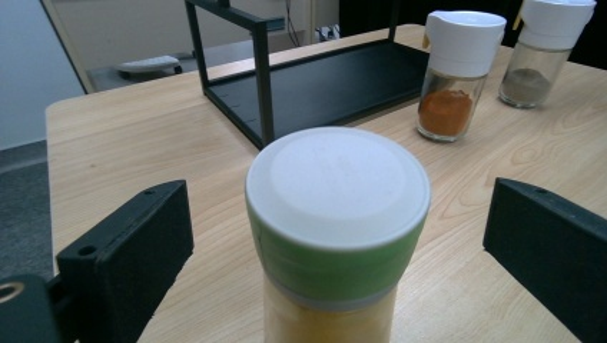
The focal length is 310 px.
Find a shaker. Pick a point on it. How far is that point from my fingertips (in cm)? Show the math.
Where the fingertips would meet: pixel (329, 192), depth ≈ 11.4 cm
Shaker: pixel (554, 17), depth ≈ 39.4 cm
Ahead = object depth − fingertip depth = 39.4 − 11.4 = 28.0 cm
Right of the fingertips ≈ 31.1 cm
Down from the fingertips ≈ -20.5 cm
Total distance = √(ahead² + right² + down²) = √(28.0² + 31.1² + (-20.5)²) = 46.6 cm
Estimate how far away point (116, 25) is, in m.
1.391
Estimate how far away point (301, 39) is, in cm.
192.5
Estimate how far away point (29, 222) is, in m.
1.130
